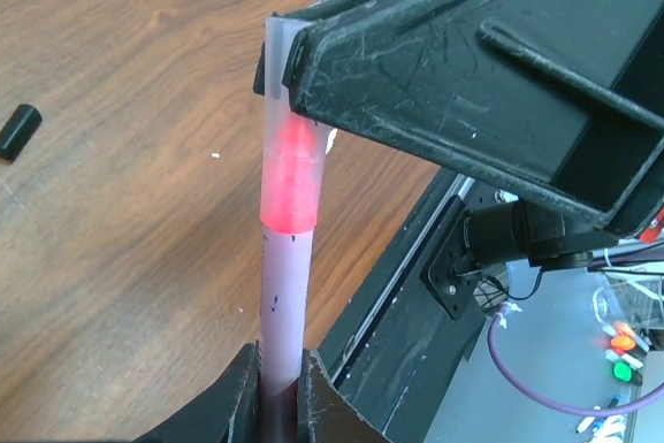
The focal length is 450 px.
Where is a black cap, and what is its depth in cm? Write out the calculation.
Position in the image: (25, 120)
Edge pixels: (0, 156), (34, 108)
Size in pixels = √((34 - 0)² + (156 - 108)²) = 59 px
Actual size ≈ 3.2 cm
Distance = focal length × actual size / size in pixels = 450 × 3.2 / 59 = 24.4 cm
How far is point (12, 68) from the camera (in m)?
0.243
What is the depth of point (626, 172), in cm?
9.6
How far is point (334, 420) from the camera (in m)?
0.085
